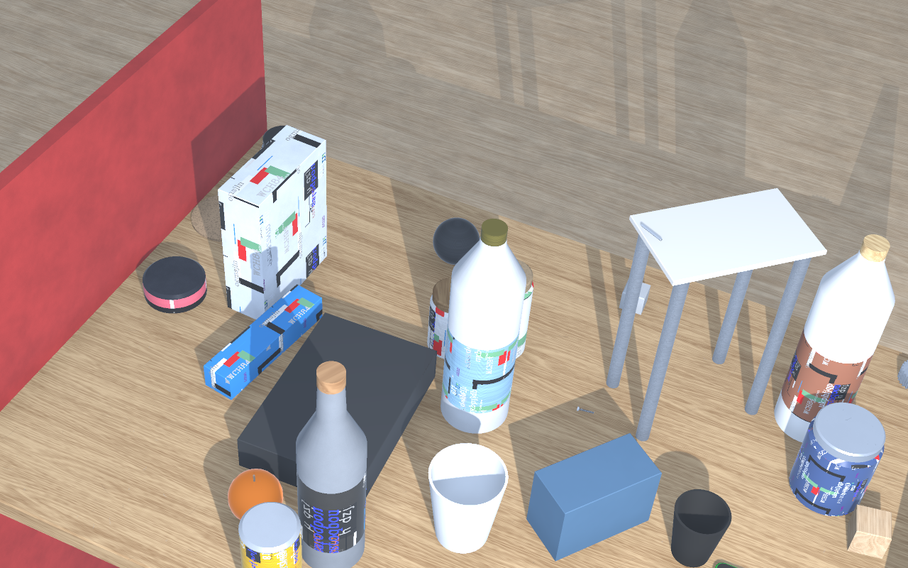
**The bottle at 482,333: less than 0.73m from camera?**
no

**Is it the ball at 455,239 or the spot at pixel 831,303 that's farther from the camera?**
Ranking the ball at 455,239 and the spot at pixel 831,303 by depth, the farther comes out as the ball at 455,239.

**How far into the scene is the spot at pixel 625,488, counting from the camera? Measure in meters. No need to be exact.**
The spot at pixel 625,488 has a depth from the camera of 1.5m.

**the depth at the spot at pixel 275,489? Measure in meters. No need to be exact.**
The depth at the spot at pixel 275,489 is 1.5m.

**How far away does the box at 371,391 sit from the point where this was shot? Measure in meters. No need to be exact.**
As far as I can tell, the box at 371,391 is 1.6m from the camera.

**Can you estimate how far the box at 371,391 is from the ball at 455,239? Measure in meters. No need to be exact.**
In the real scene, the ball at 455,239 and the box at 371,391 are separated by 0.3m, point to point.

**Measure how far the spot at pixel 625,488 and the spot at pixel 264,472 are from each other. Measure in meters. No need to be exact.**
Between the spot at pixel 625,488 and the spot at pixel 264,472, the distance is 0.4m.

